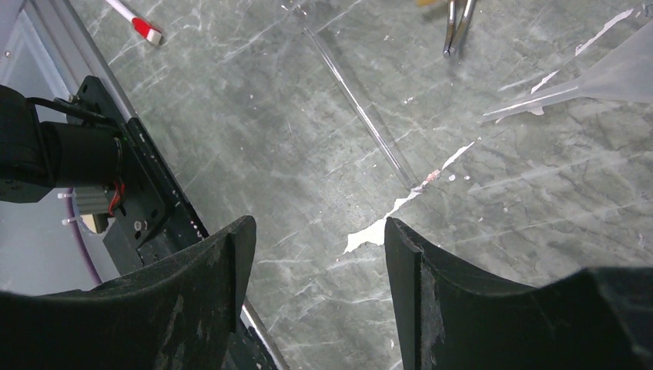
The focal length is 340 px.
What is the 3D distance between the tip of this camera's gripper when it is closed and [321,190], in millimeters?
106

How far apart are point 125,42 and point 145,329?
395 millimetres

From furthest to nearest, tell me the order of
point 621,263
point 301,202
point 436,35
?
point 301,202, point 436,35, point 621,263

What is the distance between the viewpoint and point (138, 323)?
0.061 meters

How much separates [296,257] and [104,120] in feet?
0.851

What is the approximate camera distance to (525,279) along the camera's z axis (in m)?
0.194

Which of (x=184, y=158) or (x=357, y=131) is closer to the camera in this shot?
(x=357, y=131)

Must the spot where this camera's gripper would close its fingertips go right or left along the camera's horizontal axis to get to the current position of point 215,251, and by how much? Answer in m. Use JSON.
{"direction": "left", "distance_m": 0.030}

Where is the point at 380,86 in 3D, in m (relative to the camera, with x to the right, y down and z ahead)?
(0.033, -0.067, 0.232)

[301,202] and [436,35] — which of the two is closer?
[436,35]

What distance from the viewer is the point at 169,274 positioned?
0.279 ft

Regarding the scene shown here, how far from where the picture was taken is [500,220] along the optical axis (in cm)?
20.0

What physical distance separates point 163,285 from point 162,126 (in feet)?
0.993

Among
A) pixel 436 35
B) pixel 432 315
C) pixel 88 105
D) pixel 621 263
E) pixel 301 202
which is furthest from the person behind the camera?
pixel 88 105

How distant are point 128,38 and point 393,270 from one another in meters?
0.386

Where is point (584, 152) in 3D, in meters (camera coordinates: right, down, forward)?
(0.138, -0.017, 0.181)

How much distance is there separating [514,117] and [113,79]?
40.4cm

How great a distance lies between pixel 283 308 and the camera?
0.890ft

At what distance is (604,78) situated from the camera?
0.176m

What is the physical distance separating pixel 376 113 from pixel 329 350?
0.180 m

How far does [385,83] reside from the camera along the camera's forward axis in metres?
0.230

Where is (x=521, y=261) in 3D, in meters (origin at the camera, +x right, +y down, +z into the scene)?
(0.111, 0.046, 0.195)

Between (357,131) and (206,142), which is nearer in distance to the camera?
(357,131)

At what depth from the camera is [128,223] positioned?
1.123ft

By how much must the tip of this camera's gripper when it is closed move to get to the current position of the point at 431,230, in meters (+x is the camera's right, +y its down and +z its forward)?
(0.070, 0.012, 0.069)

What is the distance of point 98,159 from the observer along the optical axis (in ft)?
1.044

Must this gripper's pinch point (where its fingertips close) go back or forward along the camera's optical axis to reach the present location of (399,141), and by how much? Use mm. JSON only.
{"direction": "forward", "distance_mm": 78}
